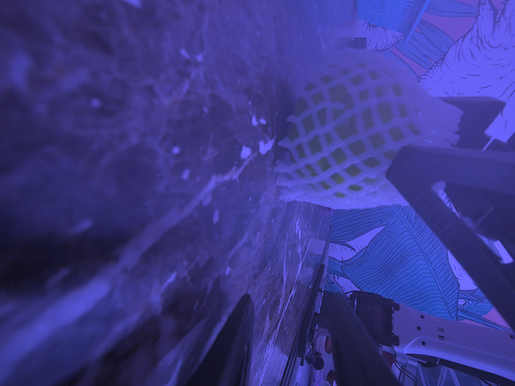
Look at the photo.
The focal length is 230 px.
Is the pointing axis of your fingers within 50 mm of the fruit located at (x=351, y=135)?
No
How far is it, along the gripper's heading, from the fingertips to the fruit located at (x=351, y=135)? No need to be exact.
Roughly 38 mm
